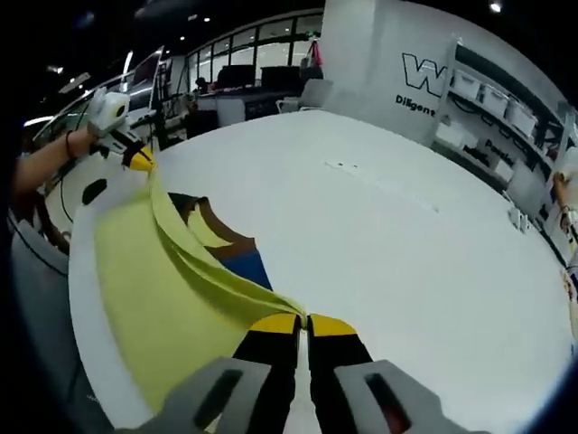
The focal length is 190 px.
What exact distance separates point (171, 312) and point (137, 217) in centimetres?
19.0

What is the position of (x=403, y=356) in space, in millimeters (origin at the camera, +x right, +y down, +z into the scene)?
(99, 126, 132)

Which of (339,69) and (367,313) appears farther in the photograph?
(339,69)

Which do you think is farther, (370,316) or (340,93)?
(340,93)

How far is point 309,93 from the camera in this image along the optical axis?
1.83m

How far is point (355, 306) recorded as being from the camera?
17.4 cm

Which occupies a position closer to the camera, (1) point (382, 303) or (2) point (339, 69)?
(1) point (382, 303)

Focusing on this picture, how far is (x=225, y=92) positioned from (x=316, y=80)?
1.19m

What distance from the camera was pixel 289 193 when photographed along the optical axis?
304 mm

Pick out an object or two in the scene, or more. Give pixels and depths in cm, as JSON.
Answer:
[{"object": "darker template", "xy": [237, 253], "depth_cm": 20.5}]

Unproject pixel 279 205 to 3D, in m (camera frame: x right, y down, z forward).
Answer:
(-0.030, -0.030, 0.278)

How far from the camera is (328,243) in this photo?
0.762 ft

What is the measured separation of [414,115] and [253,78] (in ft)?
7.72

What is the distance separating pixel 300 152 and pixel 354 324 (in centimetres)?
38.4

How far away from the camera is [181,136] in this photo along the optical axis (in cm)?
263.3

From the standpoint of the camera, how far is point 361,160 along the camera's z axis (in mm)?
433

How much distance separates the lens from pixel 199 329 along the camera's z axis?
0.437ft

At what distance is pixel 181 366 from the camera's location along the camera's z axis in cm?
10.5
